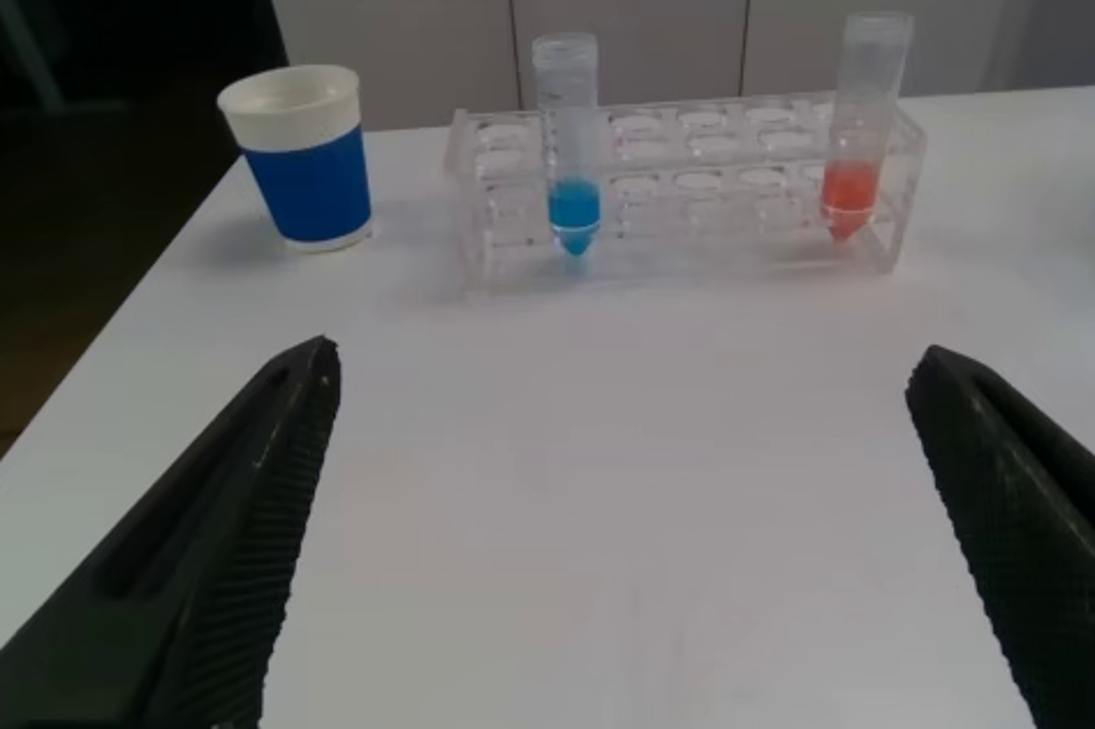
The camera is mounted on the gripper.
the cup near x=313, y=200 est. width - 63 mm
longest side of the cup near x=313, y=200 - 109 mm
